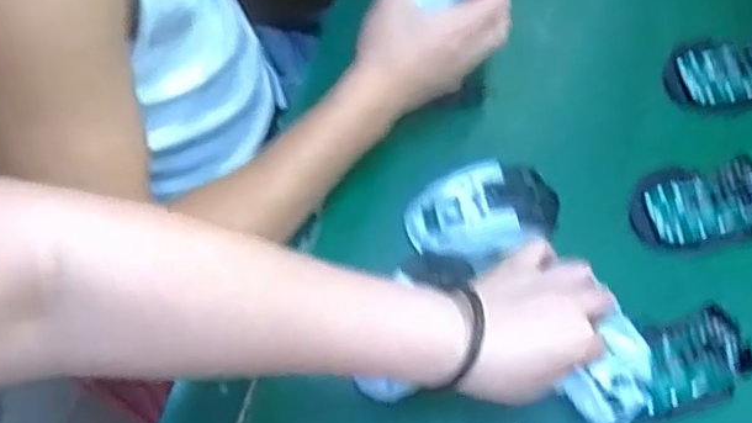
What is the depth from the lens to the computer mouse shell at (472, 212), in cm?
55.4
